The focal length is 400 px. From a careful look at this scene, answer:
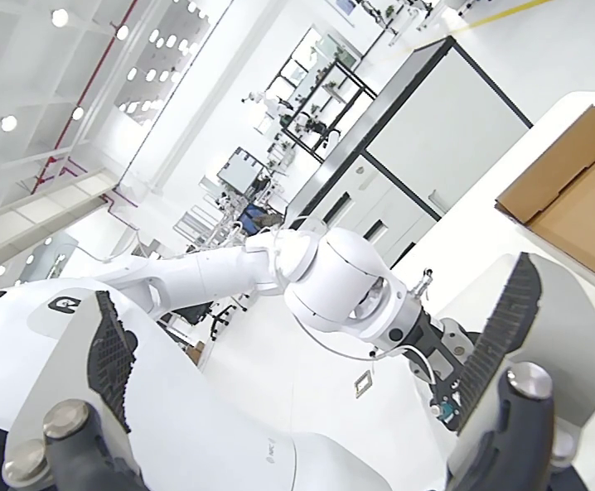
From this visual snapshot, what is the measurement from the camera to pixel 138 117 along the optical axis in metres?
6.202

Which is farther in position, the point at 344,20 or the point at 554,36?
the point at 344,20

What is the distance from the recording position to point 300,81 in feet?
18.992

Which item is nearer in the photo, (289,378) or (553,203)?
(553,203)

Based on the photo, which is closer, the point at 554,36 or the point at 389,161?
the point at 389,161

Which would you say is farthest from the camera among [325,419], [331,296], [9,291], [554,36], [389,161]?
[554,36]

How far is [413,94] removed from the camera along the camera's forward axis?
1.043m

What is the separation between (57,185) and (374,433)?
6.252 metres

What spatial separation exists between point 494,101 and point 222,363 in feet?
12.994

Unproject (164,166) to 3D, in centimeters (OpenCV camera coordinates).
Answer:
(-206.2, -118.1, 625.1)

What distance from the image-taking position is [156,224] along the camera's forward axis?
20.626ft

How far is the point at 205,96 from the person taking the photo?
6027 millimetres

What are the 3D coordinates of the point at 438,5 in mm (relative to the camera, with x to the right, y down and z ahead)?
(1590, -2761, 4567)

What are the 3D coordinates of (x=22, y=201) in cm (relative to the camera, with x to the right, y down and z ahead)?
(-401.2, -62.0, 598.5)

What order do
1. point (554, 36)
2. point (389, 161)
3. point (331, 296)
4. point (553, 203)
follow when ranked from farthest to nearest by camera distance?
point (554, 36) > point (389, 161) > point (553, 203) > point (331, 296)

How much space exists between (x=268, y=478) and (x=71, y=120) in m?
6.906

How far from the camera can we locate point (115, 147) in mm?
6242

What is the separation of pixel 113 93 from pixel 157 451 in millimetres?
6707

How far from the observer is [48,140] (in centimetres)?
604.5

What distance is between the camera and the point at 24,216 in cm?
581.0

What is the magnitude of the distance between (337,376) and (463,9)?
437.8 centimetres

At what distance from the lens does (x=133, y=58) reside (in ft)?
19.601

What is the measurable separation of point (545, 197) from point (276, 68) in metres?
5.919
